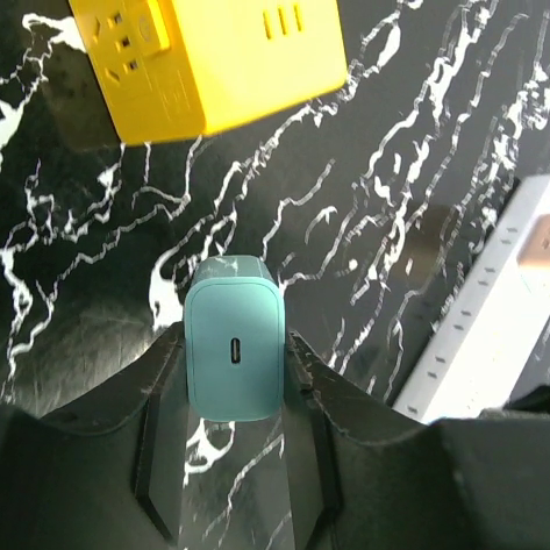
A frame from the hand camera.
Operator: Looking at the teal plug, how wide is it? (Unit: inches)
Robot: 1.1
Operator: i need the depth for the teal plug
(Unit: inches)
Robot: 4.9
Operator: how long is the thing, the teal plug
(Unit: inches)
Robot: 2.0
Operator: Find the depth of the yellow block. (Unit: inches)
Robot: 4.5
